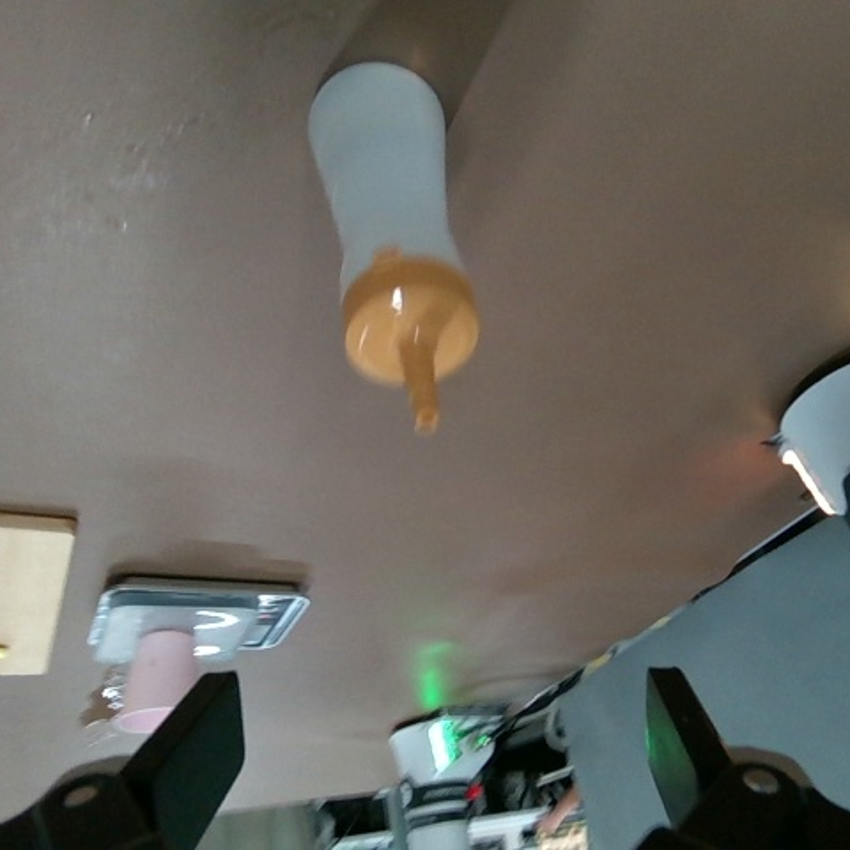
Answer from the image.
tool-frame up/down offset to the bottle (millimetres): up 134
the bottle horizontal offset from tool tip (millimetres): left 33
